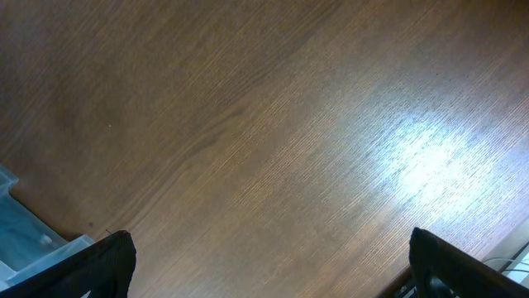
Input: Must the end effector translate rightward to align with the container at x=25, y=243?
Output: no
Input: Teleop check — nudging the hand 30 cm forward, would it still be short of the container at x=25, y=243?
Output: no
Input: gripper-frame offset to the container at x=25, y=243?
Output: 30.3 cm to the left, 18.0 cm down, 18.3 cm forward
